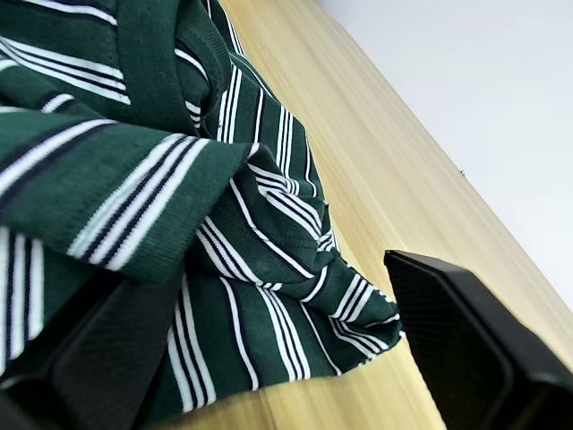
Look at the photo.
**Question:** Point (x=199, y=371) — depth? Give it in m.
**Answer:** 0.099 metres

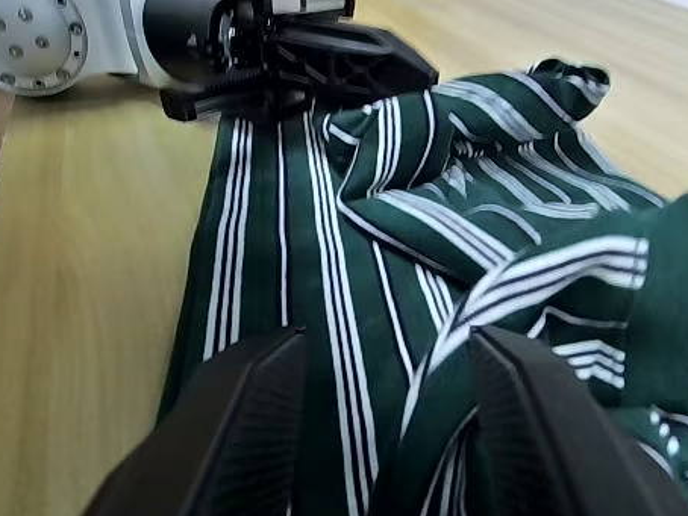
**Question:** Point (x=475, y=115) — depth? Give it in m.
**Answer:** 0.221 metres

